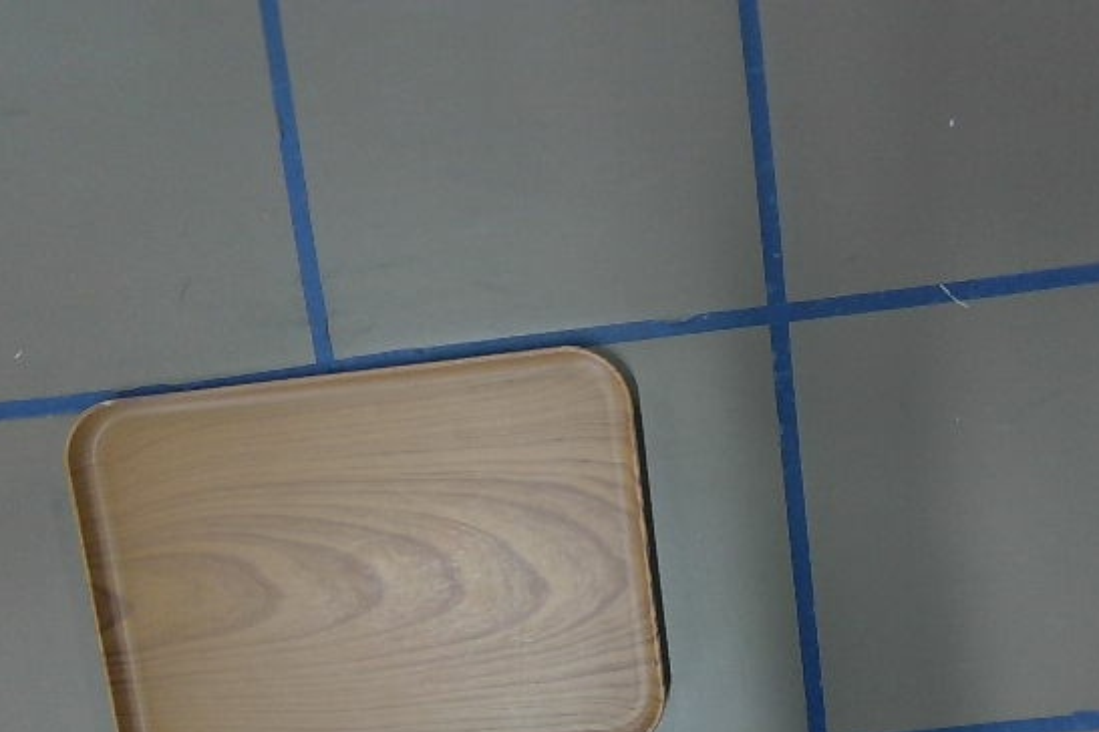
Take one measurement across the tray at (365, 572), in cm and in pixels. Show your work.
Actual span ≈ 31.2 cm
Edge pixels: (96, 605), (646, 543)
Apparent span = √((646 - 96)² + (605 - 543)²) = 553 px
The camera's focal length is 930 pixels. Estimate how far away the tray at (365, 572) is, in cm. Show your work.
Distance = focal length · actual span / apparent span = 930 · 31.2 / 553 = 52.5 cm
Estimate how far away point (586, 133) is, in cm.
48.3
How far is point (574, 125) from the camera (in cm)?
48.3
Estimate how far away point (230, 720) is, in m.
0.533
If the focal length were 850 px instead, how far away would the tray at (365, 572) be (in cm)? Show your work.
Distance = focal length · actual span / apparent span = 850 · 31.2 / 553 = 48.0 cm
